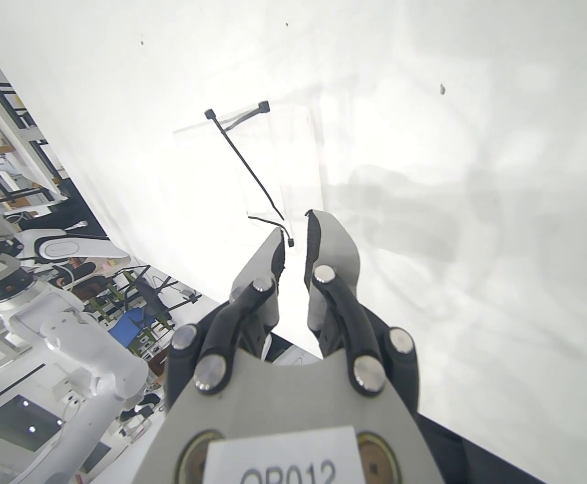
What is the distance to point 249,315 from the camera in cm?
7.4

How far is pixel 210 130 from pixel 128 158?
21.1 cm

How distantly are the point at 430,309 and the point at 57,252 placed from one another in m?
2.093

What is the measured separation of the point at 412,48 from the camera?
0.096 meters

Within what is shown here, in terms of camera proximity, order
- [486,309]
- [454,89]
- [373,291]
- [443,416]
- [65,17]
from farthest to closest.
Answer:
[65,17], [443,416], [373,291], [486,309], [454,89]

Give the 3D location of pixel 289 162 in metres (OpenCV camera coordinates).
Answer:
(-0.006, -0.052, 0.159)

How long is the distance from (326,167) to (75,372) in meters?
6.354

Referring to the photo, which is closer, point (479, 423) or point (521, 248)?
point (521, 248)

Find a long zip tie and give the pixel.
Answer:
(243, 160)

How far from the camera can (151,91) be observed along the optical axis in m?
0.206

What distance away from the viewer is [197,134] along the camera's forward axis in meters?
0.199

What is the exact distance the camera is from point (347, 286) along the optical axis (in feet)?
0.291

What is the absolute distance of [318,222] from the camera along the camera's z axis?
113mm

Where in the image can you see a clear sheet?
[294, 156]

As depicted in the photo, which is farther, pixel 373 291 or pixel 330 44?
pixel 373 291

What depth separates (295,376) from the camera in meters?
0.058

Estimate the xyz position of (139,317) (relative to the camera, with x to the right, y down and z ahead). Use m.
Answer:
(-1.679, 0.934, 2.152)

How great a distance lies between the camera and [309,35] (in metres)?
0.114

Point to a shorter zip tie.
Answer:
[271,222]

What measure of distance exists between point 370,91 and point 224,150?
0.131 m
